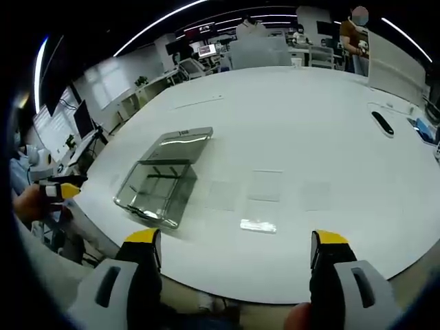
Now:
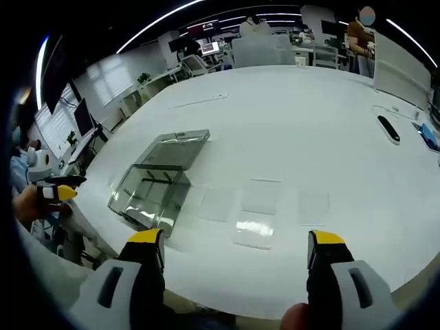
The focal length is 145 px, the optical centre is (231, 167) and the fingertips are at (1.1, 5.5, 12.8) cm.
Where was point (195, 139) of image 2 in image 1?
[199, 136]
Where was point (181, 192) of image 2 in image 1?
[188, 186]
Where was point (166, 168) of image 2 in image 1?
[173, 163]
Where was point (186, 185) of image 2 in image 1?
[192, 178]
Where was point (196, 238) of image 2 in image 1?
[203, 228]
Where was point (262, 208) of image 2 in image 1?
[266, 196]
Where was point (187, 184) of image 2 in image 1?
[193, 178]
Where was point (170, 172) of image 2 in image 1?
[176, 166]
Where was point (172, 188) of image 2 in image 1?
[178, 182]
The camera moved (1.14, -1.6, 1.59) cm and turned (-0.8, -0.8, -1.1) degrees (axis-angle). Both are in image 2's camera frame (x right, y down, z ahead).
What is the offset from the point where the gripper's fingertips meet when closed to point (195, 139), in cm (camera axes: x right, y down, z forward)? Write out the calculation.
Same point in image 1: (199, 136)
Lens distortion: small
Corrected for the turn = (199, 136) rotated by (0.8, 0.8, 1.1) degrees = (202, 133)
Disparity in x = 202 - 195 = 7 px, too small to triangulate
Depth ≈ 32.3 cm
Right of the camera ≈ -8.3 cm
Down from the camera ≈ -6.5 cm
From the fingertips = (right, down, depth) - fingertips = (-8.3, -6.5, 32.3) - (1.1, 5.5, 12.8) = (-9.4, -12.0, 19.5) cm
Would closing now pinch that exact spot? no
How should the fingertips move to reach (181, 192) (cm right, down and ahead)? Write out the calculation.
Same point in image 1: (188, 186)
Lens distortion: too large to triangulate
Depth ≈ 23.2 cm
Right of the camera ≈ -8.4 cm
Down from the camera ≈ 4.3 cm
From the fingertips = (right, down, depth) - fingertips = (-8.4, 4.3, 23.2) - (1.1, 5.5, 12.8) = (-9.5, -1.2, 10.4) cm
Would closing now pinch that exact spot? no
